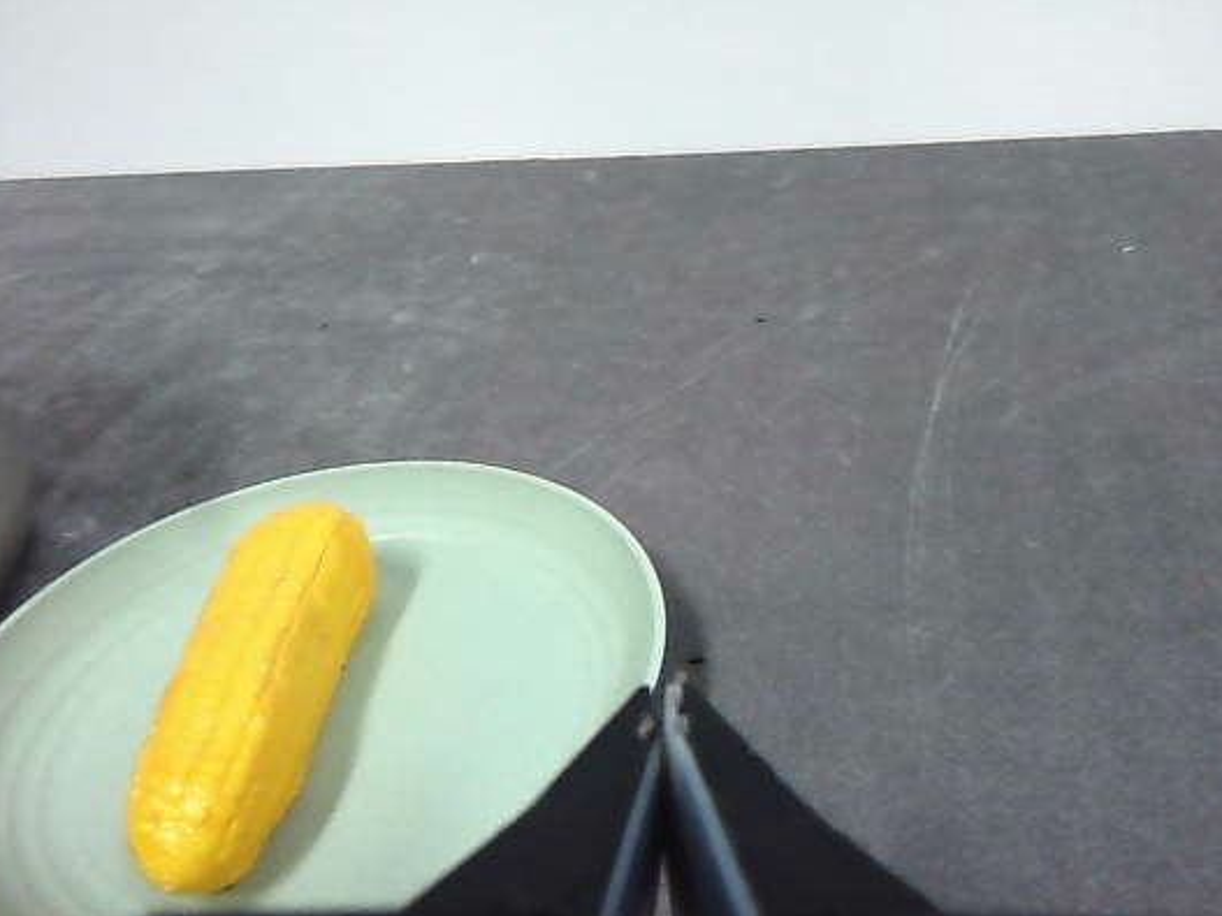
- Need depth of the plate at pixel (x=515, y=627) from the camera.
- About 32.6 centimetres.
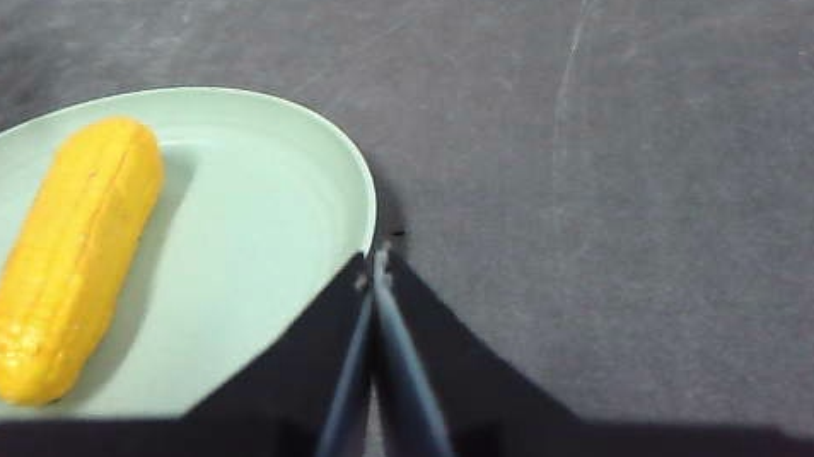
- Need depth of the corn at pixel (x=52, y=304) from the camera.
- About 24.9 centimetres.
